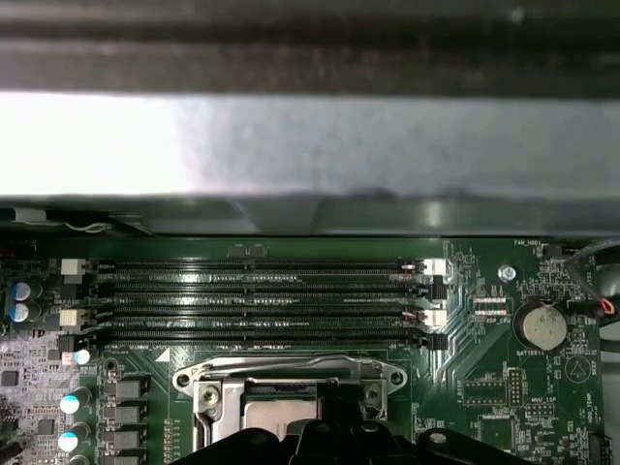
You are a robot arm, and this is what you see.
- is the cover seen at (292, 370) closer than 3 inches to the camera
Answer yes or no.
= No
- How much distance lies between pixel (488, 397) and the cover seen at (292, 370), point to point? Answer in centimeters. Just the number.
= 9.0
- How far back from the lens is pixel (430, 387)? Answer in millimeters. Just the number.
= 171
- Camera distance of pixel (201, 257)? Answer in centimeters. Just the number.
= 17.1
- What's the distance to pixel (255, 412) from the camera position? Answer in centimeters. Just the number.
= 16.1
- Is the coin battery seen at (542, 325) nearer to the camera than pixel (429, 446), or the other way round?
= pixel (429, 446)
